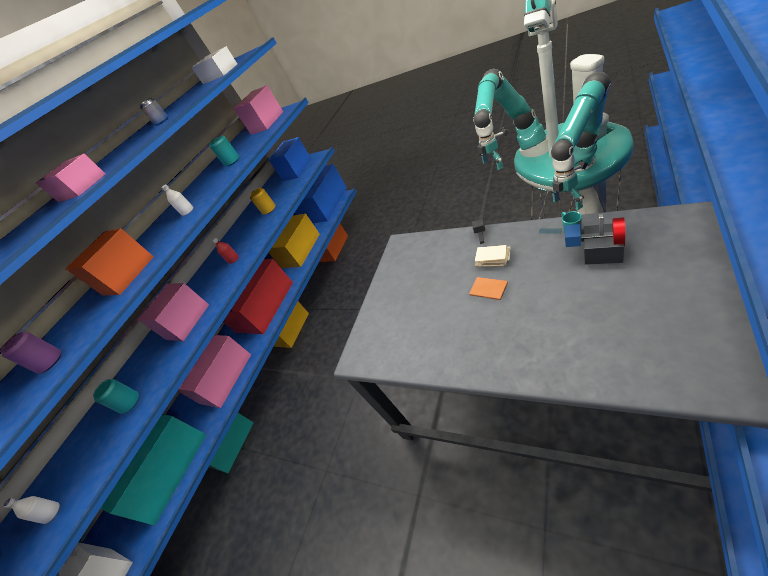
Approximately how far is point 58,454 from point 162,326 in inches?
33.54

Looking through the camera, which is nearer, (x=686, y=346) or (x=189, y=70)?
(x=686, y=346)

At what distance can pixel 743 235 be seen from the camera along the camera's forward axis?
1.05 m

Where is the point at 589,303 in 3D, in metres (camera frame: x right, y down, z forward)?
(0.757, 0.057, 1.373)

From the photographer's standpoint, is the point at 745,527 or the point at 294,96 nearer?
the point at 745,527

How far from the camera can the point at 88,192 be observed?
1696 millimetres

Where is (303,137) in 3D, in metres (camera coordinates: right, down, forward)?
(-1.360, -2.543, 6.304)

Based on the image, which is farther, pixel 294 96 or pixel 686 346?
pixel 294 96

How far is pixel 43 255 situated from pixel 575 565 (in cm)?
298.5

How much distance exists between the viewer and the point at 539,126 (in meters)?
1.93

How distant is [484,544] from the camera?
1692 mm

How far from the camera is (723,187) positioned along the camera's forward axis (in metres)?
1.17

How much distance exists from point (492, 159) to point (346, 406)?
2.71 metres

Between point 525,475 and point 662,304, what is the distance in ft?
3.41

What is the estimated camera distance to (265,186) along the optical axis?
337.6cm

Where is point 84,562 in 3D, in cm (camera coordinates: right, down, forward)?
(-141.9, 130.0, 176.7)

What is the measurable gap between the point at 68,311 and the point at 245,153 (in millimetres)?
1490

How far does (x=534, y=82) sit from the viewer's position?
14.247 ft

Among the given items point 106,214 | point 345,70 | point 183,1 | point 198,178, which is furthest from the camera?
point 345,70

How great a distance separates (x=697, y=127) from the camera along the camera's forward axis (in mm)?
1360

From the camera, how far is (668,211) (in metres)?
1.50

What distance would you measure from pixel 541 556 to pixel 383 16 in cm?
692.2

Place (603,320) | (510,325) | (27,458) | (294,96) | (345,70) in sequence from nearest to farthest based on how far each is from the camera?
(603,320), (510,325), (27,458), (345,70), (294,96)
